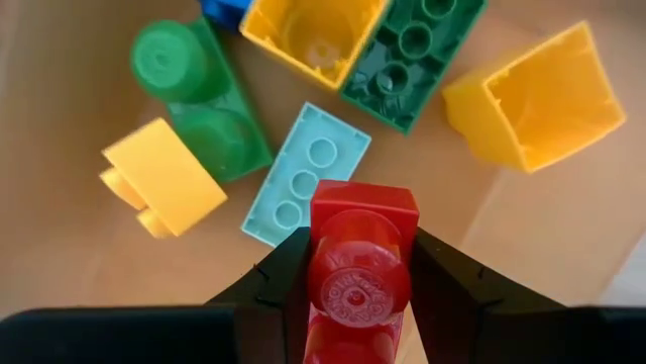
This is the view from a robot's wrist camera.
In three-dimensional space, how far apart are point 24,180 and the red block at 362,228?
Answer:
17.5 cm.
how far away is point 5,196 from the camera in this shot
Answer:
16.1 cm.
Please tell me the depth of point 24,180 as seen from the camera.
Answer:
15.9 cm.
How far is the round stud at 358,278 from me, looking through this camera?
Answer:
7.6 cm.
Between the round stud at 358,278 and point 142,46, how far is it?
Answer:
10.2 cm.
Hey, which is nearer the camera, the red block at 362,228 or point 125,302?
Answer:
The red block at 362,228.
